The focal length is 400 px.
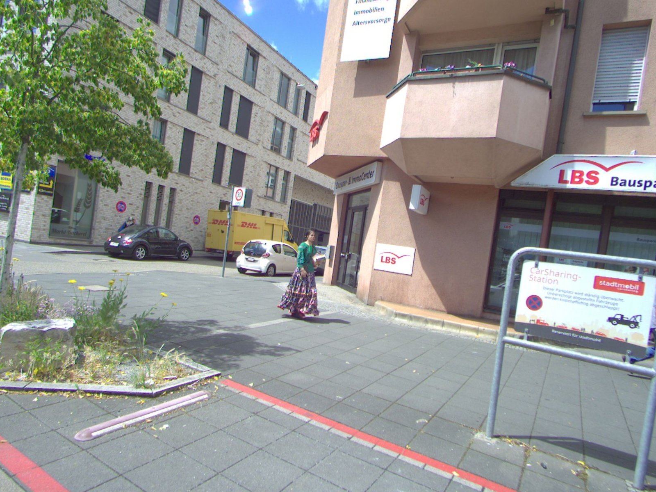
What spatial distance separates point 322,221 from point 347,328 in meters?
39.5

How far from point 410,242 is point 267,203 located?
71.4 ft

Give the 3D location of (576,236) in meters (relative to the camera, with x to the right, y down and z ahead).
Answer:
(5.11, -0.18, 8.36)

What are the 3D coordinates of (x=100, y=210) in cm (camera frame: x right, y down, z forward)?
(-1082, -162, 1923)

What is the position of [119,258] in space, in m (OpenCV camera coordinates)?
(-8.79, 0.52, 17.01)

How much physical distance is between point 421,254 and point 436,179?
5.60 ft

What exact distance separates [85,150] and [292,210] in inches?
1197

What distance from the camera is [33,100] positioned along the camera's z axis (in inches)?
190

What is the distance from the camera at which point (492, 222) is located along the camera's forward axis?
8867mm

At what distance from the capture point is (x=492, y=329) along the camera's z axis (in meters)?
7.73

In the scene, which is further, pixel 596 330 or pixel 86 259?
pixel 86 259

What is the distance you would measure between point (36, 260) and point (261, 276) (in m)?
7.61

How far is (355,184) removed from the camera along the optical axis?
11599 mm

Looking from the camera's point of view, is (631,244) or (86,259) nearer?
(631,244)

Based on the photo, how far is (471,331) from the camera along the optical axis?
7864 mm

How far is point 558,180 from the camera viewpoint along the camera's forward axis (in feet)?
25.7

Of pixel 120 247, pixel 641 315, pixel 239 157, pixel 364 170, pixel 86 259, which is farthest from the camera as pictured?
pixel 239 157

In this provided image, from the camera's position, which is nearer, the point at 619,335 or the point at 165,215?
the point at 619,335

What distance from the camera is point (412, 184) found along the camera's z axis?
979cm

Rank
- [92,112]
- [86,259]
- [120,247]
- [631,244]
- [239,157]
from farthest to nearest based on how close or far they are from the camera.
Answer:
[239,157]
[120,247]
[86,259]
[631,244]
[92,112]

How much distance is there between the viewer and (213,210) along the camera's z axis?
1007 inches

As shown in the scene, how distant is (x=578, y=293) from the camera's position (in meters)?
3.25

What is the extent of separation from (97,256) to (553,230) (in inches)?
653
